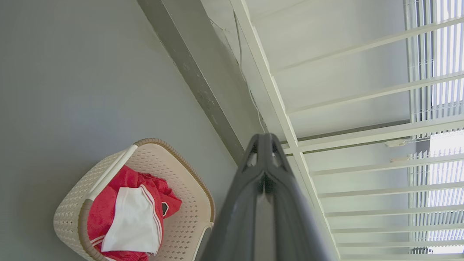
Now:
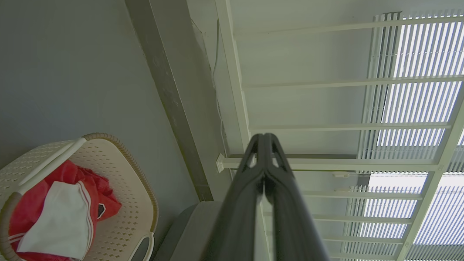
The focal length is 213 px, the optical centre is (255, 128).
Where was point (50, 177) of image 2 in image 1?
[115, 184]
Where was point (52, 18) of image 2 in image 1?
[89, 47]
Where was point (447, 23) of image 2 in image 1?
out of view
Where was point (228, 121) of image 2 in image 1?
[264, 110]
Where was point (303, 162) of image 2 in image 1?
[349, 137]
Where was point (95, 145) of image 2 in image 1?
[147, 151]
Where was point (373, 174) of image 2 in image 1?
[433, 136]
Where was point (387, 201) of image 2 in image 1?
[454, 163]
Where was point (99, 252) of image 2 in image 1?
[169, 246]
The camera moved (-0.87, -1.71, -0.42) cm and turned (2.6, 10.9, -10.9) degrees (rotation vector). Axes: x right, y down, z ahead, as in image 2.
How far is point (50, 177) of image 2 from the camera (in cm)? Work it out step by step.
Same point in image 1: (115, 184)
Lens distortion: too large to triangulate
Depth ≈ 34.8 cm
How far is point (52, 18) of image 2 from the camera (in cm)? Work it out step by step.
Same point in image 1: (89, 47)
Lens distortion: too large to triangulate
Depth ≈ 40.4 cm
